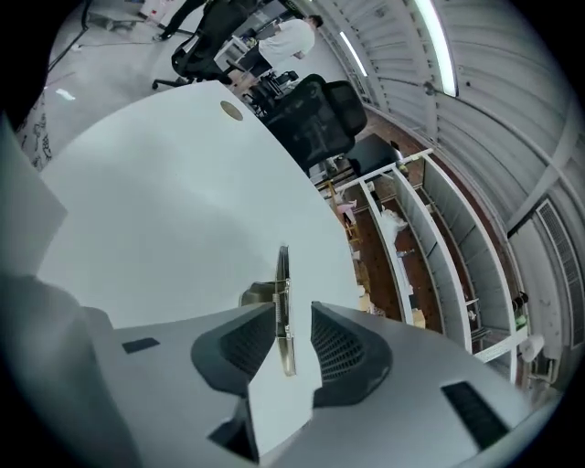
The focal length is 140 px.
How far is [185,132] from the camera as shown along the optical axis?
0.425ft

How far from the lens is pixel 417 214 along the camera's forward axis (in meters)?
1.188

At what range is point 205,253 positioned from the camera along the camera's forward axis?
0.123 meters

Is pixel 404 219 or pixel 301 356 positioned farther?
pixel 404 219

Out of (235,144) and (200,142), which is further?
(235,144)

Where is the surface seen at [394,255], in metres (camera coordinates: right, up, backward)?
(0.859, -0.193, -1.007)

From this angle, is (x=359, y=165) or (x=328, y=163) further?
(x=328, y=163)

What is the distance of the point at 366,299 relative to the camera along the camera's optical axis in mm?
1083

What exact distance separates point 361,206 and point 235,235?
2.314 m

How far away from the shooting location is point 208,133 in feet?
0.536

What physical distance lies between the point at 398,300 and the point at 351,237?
930mm

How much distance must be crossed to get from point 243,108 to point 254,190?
26.6 cm

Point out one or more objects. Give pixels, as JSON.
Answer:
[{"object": "bar", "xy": [285, 301]}]

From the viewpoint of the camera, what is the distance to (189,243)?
112 millimetres

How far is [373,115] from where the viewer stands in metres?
2.942

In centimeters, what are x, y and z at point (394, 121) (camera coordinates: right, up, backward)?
(243.5, 267.7, -231.1)

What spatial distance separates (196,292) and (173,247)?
44 mm

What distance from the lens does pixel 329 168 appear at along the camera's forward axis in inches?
96.17
